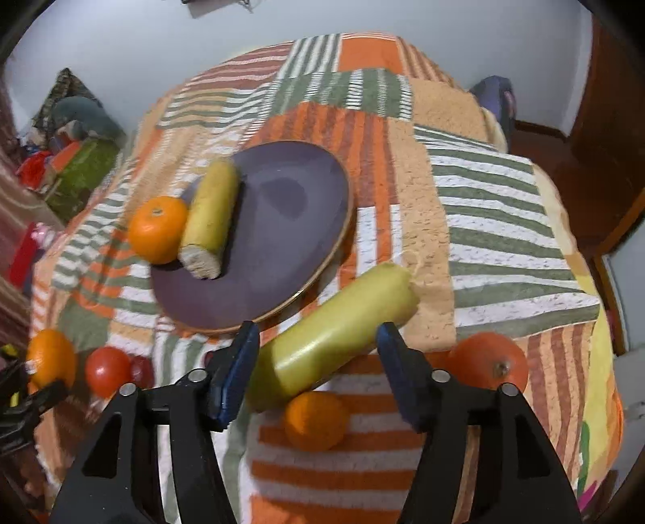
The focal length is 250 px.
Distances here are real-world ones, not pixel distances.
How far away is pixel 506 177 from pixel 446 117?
0.149 metres

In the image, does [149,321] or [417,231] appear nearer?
[417,231]

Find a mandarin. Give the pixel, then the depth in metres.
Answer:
[317, 421], 0.103 metres

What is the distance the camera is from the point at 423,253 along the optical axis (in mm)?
146

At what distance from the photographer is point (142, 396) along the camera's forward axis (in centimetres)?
6.2

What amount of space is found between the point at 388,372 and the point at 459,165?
19.1cm

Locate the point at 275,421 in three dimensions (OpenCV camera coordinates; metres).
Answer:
(-0.023, 0.089, 0.123)

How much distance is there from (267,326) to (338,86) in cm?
30.6

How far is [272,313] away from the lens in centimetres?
14.0

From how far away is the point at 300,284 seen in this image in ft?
0.477

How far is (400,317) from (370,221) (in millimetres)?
75

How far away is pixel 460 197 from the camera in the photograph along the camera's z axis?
169 mm

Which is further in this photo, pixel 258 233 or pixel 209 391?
pixel 258 233

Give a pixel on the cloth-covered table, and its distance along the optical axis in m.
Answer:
[504, 210], 0.158 m

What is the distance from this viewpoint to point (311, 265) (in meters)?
0.151

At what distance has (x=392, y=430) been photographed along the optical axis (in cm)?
11.0

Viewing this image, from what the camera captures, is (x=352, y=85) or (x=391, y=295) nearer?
(x=391, y=295)

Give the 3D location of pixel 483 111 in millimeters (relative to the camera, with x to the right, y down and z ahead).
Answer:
(261, -241, 261)

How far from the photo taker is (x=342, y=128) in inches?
10.40
